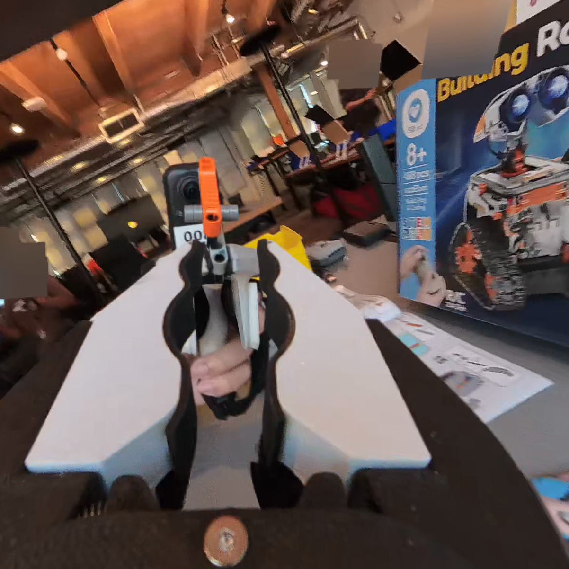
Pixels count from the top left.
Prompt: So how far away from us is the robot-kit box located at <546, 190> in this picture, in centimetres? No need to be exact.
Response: 29

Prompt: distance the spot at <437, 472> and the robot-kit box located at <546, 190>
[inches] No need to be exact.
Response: 11

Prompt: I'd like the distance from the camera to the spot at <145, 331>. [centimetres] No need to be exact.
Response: 9

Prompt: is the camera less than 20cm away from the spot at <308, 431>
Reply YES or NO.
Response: YES

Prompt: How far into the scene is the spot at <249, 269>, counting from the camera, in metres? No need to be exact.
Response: 0.19

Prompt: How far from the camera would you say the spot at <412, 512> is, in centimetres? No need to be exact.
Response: 6

